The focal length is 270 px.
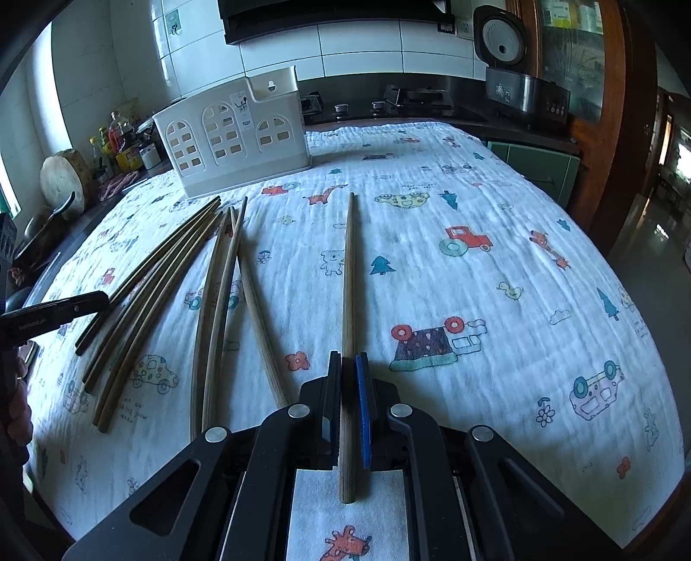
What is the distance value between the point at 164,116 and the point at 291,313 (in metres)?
0.317

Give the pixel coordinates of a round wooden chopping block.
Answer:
[64, 181]

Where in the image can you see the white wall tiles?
(358,48)

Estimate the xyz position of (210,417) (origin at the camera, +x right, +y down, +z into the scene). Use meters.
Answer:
(-0.069, 0.063, 0.114)

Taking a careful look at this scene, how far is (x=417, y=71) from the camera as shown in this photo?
797mm

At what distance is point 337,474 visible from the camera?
95 millimetres

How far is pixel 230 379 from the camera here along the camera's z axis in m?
0.132

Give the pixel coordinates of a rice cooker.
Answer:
[514,78]

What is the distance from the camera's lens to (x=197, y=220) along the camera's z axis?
24.8cm

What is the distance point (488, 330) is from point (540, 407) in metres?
0.054

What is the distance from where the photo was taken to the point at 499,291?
0.150 metres

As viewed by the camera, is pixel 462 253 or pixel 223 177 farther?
pixel 223 177

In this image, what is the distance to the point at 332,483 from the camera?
0.093 metres

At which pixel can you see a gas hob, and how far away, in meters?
(414, 102), 0.682 meters

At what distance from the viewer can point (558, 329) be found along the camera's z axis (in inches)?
4.90

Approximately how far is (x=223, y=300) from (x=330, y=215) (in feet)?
0.384

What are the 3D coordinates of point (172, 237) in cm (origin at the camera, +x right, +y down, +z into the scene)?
(-18.1, -5.9, 23.4)

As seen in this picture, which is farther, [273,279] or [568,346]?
[273,279]

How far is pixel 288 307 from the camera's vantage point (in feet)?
0.532

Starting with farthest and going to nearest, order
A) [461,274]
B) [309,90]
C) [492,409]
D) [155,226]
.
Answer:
[309,90], [155,226], [461,274], [492,409]

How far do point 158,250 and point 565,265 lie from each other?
0.376 m
